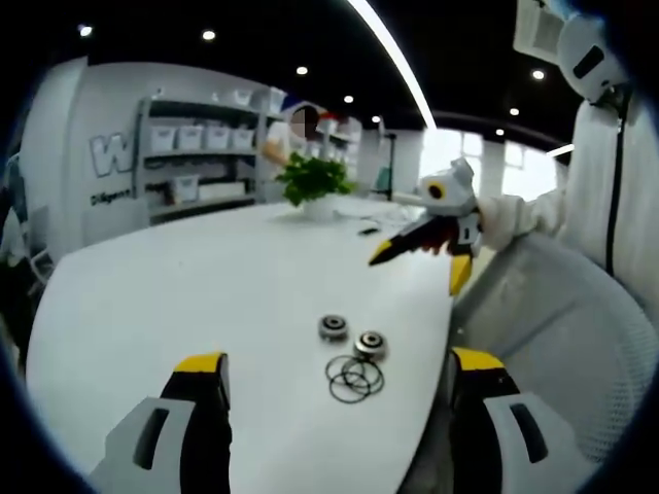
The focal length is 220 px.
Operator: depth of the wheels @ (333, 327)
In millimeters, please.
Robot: Approx. 271mm
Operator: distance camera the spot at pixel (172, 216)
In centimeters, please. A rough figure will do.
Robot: Approx. 209cm
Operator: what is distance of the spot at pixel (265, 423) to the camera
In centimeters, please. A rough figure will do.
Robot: Approx. 15cm
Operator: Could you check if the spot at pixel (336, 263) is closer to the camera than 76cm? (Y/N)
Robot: Y
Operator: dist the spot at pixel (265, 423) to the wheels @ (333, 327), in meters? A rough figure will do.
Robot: Approx. 0.15m
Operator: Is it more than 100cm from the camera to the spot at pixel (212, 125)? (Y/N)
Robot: Y
